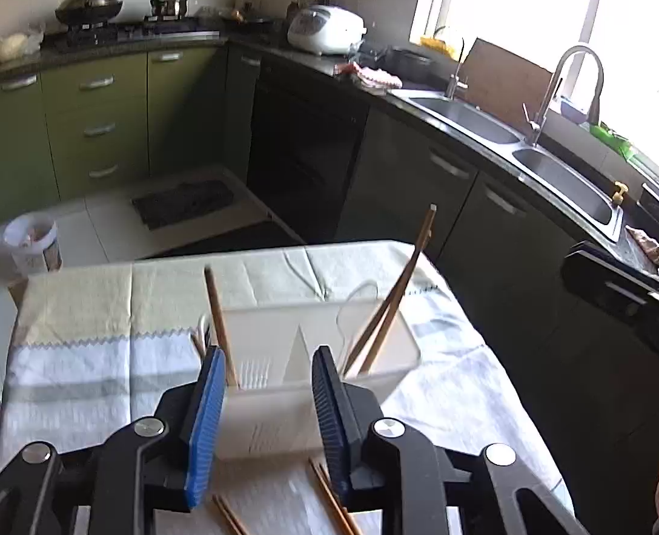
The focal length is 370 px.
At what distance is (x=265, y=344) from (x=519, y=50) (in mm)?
1608

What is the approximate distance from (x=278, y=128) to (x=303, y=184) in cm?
26.2

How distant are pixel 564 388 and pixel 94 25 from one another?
231.5 centimetres

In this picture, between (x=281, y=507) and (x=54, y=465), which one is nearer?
(x=54, y=465)

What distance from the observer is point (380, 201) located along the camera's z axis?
1212 mm

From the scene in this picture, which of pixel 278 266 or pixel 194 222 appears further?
pixel 194 222

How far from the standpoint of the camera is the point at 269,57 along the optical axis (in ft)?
4.368

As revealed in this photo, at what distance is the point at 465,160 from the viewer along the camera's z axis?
92.7cm

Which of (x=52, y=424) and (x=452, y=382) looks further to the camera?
(x=452, y=382)

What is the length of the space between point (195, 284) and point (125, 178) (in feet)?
4.883

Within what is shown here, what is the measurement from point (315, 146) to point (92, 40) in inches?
45.10

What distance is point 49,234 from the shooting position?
1.133m

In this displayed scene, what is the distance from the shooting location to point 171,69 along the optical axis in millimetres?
1399

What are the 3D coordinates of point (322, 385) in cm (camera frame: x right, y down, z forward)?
(-0.1, 3.4, 10.4)

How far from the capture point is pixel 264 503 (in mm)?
288

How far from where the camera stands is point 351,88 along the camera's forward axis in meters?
1.104

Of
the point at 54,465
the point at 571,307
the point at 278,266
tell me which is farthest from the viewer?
the point at 571,307

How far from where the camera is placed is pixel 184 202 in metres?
1.733

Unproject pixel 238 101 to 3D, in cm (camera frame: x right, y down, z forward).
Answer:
(-40.7, -79.3, 161.0)

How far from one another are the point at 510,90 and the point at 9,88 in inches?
76.63

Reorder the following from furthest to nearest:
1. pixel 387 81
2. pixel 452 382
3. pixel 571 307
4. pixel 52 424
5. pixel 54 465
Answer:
pixel 387 81 → pixel 571 307 → pixel 452 382 → pixel 52 424 → pixel 54 465

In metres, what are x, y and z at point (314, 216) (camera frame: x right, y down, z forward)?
(-0.058, -0.205, 1.505)

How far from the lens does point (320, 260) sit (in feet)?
1.806
